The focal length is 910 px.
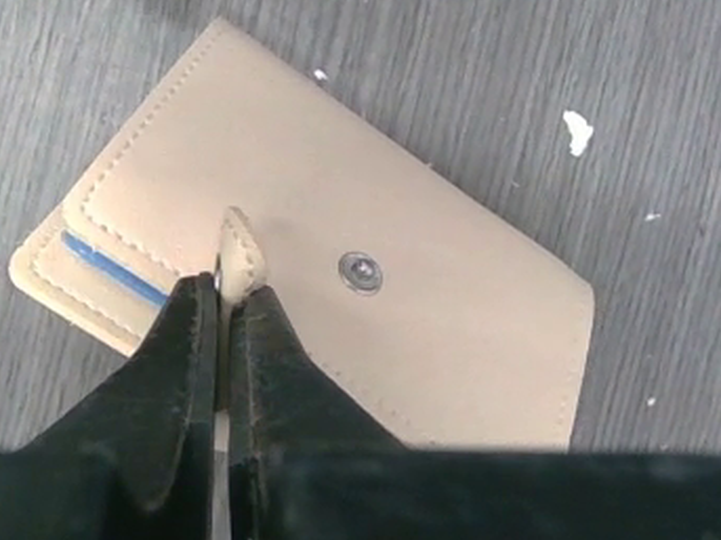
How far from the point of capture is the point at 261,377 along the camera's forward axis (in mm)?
101

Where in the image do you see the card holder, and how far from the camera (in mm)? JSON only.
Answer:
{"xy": [413, 312], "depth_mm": 175}

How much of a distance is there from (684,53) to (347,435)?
0.173 m

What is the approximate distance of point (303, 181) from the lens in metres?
0.180

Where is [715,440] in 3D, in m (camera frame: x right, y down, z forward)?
(0.085, 0.041, 0.237)

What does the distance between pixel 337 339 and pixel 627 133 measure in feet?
0.334

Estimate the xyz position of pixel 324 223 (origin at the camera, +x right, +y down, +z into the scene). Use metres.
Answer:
(-0.007, -0.009, 0.178)

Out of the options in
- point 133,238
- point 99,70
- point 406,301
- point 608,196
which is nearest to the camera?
point 133,238

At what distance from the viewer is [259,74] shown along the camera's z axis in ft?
0.620

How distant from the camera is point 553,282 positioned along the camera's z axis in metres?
0.202

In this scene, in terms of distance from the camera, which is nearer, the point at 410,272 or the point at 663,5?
the point at 410,272

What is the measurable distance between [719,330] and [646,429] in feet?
0.098

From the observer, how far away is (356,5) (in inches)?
8.35

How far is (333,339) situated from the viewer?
0.535ft

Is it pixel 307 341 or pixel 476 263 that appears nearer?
pixel 307 341

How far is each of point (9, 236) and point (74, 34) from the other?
5.0cm

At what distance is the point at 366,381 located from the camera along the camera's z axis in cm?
16.2

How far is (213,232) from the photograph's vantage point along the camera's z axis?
0.540 ft
